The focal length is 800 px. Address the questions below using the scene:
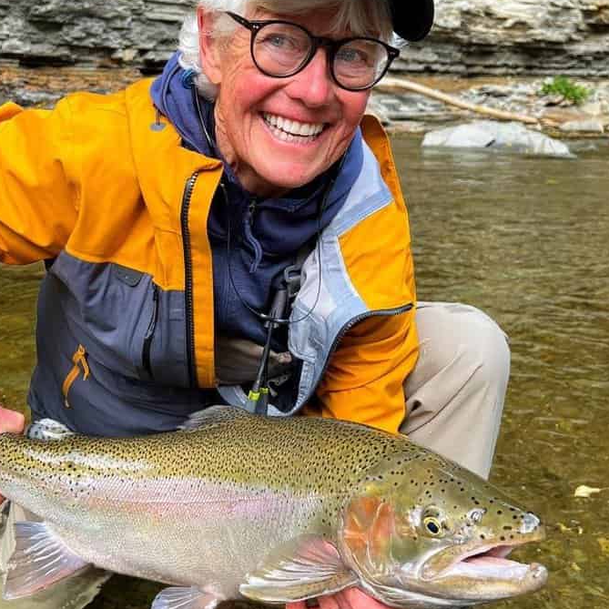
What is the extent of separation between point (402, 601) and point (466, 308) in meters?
1.15

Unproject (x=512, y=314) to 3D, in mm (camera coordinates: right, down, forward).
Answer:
(1269, 62, 4994)

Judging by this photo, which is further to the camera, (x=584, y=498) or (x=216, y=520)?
(x=584, y=498)

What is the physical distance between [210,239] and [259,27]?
1.90 feet

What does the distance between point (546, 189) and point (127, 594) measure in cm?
865

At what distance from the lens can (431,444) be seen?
2.42 metres

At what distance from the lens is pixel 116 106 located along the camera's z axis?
2202 mm

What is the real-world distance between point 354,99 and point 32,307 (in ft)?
10.9

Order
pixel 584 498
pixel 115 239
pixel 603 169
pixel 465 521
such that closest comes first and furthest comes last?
pixel 465 521 < pixel 115 239 < pixel 584 498 < pixel 603 169

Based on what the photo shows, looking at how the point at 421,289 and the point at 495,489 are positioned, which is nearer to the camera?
the point at 495,489

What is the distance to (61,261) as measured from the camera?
224 centimetres

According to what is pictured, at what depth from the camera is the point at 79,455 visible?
2102mm

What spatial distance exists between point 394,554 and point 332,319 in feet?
2.14

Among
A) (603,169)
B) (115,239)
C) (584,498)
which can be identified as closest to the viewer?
(115,239)

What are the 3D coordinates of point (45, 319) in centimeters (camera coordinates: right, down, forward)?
(-84, 5, 254)

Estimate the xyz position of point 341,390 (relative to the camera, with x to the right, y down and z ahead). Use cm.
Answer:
(11, 25, 235)

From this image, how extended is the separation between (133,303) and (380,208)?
2.47 ft

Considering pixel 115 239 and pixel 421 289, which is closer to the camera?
pixel 115 239

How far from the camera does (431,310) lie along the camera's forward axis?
264 centimetres

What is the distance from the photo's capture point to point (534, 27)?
71.3 feet

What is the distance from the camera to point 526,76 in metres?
22.3

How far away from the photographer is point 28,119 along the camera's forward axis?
6.98ft

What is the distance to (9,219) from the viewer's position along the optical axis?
83.3 inches
